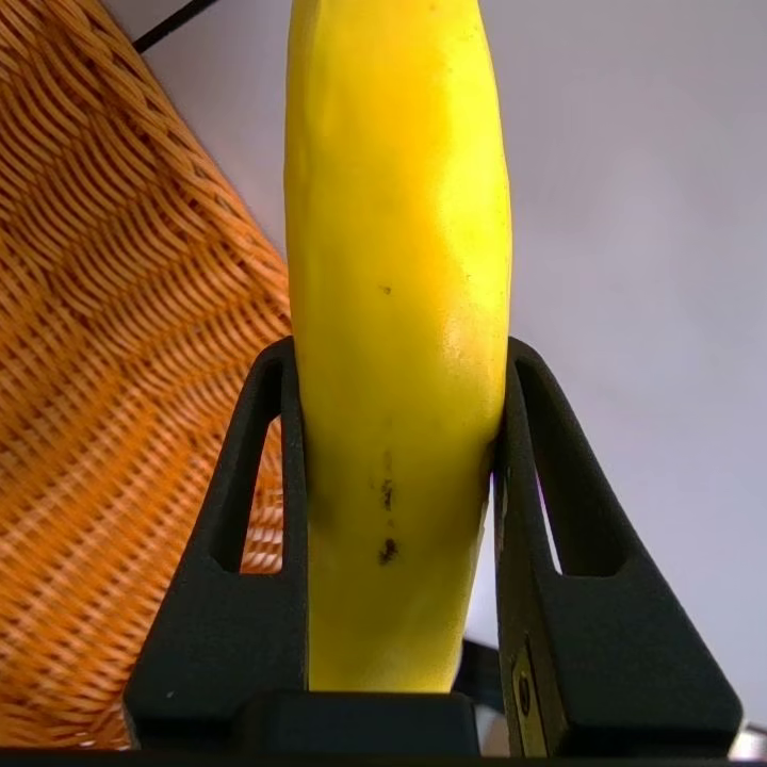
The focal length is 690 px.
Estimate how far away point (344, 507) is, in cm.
10.5
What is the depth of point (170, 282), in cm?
24.3
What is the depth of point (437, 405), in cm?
9.8
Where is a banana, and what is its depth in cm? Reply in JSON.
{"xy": [396, 174], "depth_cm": 8.8}
